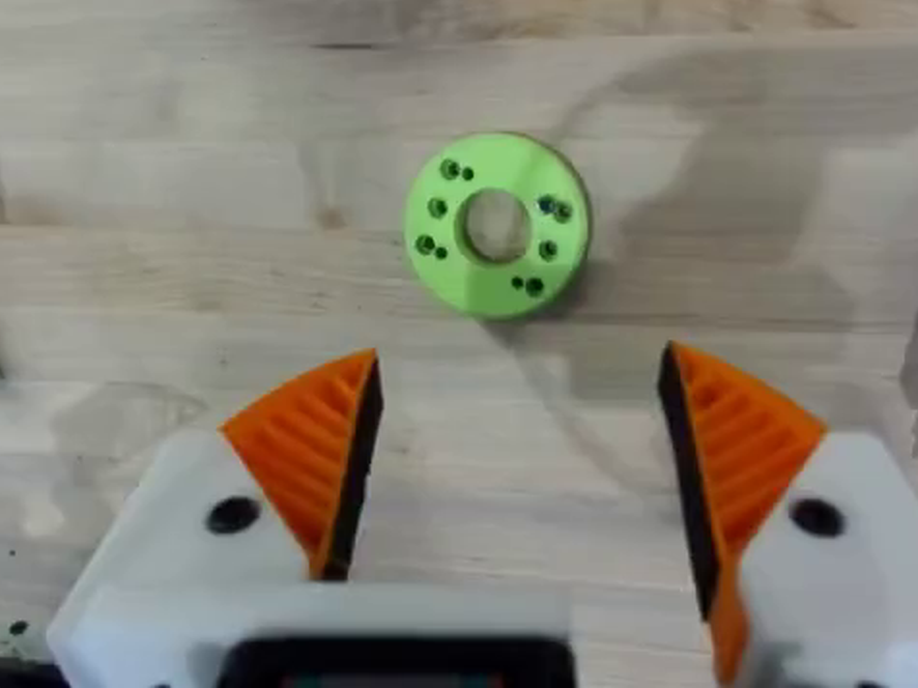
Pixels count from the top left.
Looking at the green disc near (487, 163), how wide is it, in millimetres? roughly 89 mm
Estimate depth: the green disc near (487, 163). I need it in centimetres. Around 33.2 cm.
